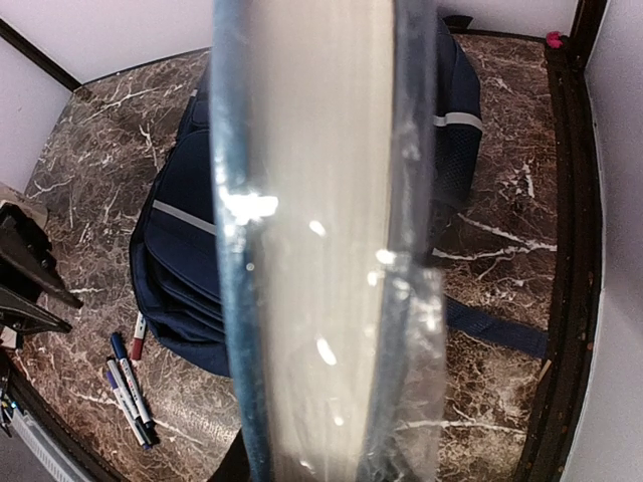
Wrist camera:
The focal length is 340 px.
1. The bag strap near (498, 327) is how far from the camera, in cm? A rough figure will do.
27
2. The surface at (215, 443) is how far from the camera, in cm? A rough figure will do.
33
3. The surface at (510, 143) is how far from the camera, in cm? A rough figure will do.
32
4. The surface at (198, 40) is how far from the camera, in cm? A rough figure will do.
56
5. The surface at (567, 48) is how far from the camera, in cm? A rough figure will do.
34
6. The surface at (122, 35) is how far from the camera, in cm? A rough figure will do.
57
